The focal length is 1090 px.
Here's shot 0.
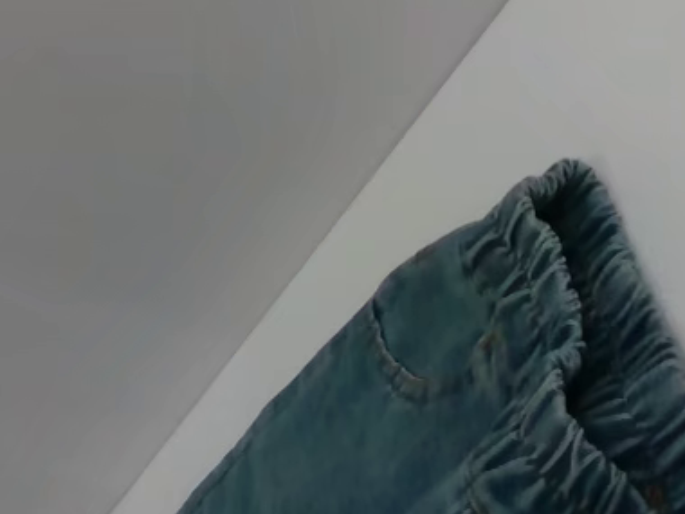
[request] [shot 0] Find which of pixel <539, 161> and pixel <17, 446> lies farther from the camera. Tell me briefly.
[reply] Looks like pixel <17, 446>.
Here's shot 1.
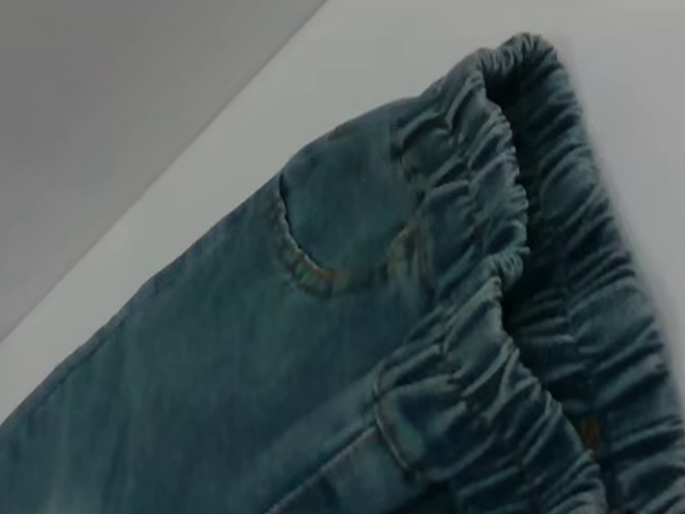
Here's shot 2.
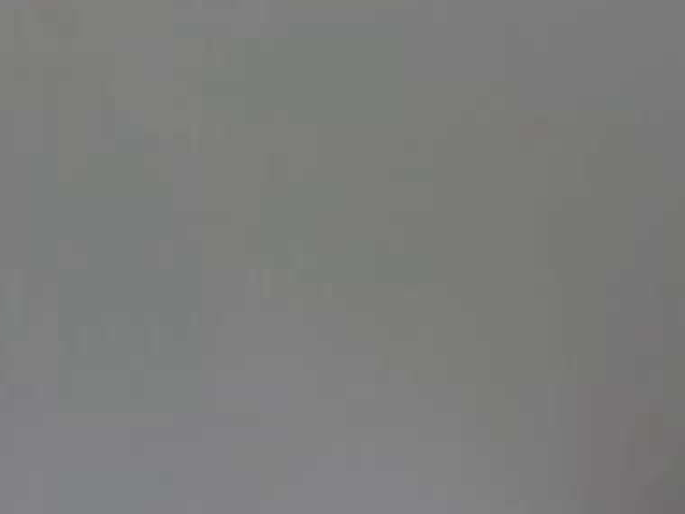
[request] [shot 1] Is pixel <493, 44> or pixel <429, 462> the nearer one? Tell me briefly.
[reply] pixel <429, 462>
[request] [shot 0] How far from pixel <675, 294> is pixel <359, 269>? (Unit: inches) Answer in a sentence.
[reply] I'd say 8.3 in.
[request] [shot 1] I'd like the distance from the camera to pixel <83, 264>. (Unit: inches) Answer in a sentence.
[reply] It's 22.8 in away.
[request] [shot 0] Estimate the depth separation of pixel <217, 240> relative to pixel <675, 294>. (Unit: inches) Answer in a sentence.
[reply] It's 9.2 in farther away.
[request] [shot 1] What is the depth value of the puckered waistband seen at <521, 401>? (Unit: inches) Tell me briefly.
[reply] Around 10.0 in.
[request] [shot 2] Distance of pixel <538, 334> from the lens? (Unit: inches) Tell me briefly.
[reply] 19.2 in or so.
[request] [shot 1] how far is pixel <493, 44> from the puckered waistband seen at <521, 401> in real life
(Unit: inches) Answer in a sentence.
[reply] I get 5.8 in.
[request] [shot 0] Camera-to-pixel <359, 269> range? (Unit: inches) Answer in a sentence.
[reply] The depth is 20.5 in.
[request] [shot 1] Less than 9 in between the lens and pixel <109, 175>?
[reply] no
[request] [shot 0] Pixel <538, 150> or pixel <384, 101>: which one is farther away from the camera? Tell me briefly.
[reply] Pixel <384, 101>, I'd say.
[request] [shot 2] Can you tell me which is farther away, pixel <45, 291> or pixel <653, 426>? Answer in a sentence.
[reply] Pixel <653, 426> is deeper.
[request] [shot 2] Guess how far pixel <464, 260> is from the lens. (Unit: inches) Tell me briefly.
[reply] Maybe 18.5 in.
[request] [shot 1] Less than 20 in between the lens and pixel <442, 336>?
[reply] yes
